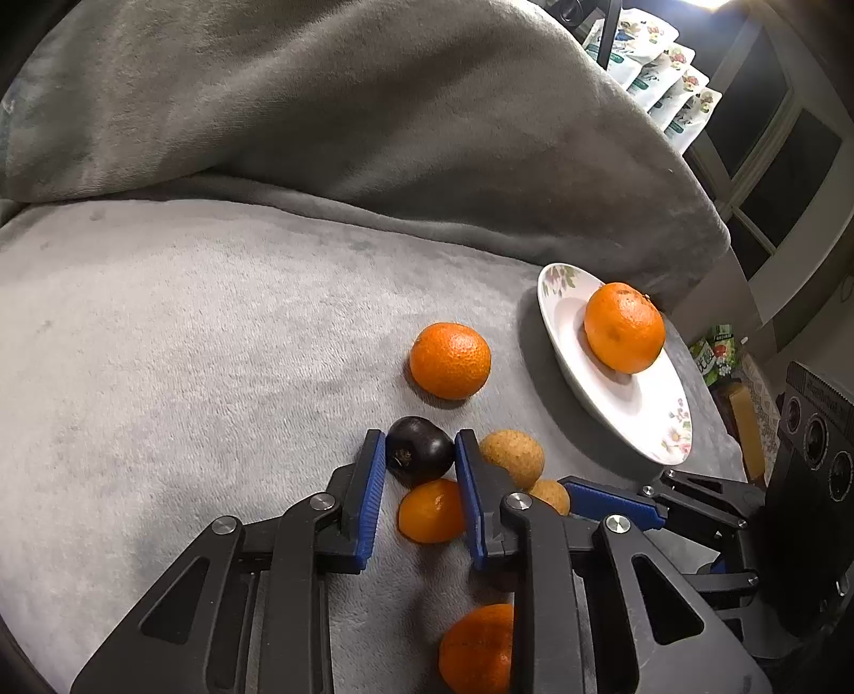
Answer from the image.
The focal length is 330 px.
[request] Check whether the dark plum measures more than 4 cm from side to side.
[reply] No.
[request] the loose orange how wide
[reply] 3.6 cm.
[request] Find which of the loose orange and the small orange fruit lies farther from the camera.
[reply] The loose orange.
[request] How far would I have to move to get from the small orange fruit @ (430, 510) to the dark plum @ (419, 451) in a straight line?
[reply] 2.2 cm.
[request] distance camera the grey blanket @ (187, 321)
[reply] 11.8 cm.
